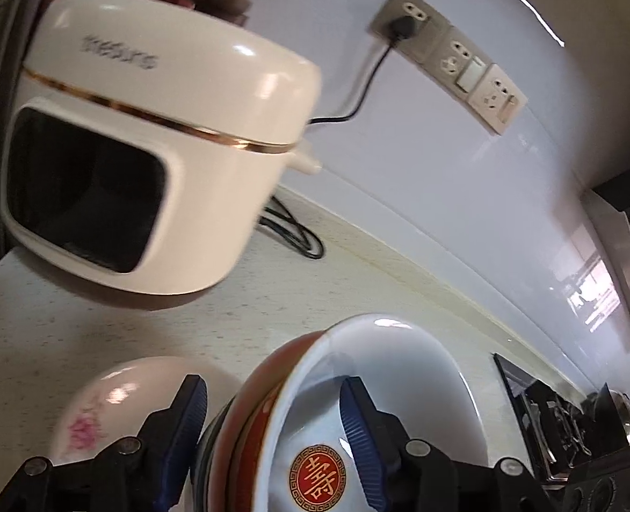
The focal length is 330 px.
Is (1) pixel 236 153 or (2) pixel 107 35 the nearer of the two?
(2) pixel 107 35

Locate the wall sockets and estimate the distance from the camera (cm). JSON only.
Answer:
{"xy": [456, 60], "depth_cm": 37.9}

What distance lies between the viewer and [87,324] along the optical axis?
0.191 m

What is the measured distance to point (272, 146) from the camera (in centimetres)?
18.6

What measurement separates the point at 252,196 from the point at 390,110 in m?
0.316

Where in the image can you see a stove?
[563,427]

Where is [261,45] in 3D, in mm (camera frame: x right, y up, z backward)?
(-22, 106, -140)

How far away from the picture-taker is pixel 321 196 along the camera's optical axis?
0.497 meters

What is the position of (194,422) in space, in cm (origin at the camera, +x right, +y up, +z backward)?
(-3.4, -4.7, -8.1)

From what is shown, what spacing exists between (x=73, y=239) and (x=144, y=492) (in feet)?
0.505

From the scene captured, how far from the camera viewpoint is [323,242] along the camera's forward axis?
50.8cm

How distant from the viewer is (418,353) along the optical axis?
12.6 cm

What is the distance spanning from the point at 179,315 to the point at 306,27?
38.4 cm

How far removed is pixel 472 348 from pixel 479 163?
13.00 inches

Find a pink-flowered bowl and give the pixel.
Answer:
[102,409]

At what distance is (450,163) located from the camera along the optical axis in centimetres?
47.3

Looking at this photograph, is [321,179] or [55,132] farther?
[321,179]

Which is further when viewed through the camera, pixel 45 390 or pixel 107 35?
pixel 45 390

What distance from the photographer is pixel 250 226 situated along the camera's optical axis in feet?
0.795

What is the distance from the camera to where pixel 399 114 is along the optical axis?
1.417 feet

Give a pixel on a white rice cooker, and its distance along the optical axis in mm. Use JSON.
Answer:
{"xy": [149, 141], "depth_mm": 135}
